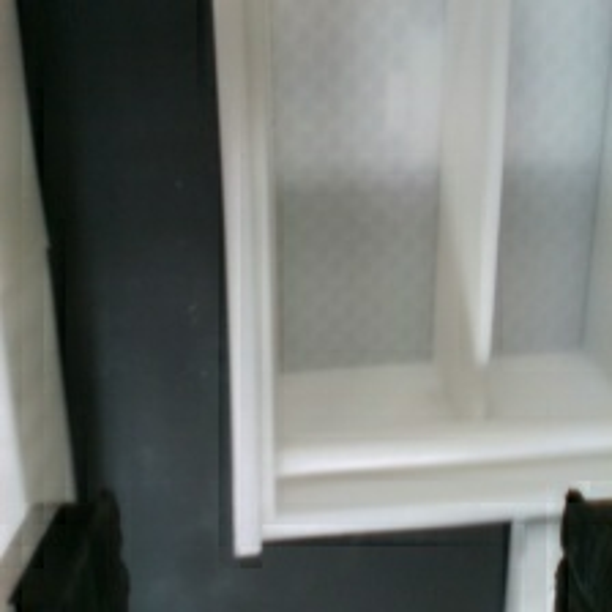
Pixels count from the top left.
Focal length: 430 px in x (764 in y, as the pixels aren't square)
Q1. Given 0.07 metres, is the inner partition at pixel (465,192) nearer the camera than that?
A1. no

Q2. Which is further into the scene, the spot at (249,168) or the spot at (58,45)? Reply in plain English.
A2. It would be the spot at (58,45).

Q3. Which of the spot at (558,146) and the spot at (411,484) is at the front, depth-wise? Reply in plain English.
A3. The nearer one is the spot at (411,484).

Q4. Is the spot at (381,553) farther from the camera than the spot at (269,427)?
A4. yes

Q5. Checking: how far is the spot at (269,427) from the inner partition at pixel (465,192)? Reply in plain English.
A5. roughly 0.096 metres

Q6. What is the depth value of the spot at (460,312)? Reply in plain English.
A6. It's 0.172 metres away.

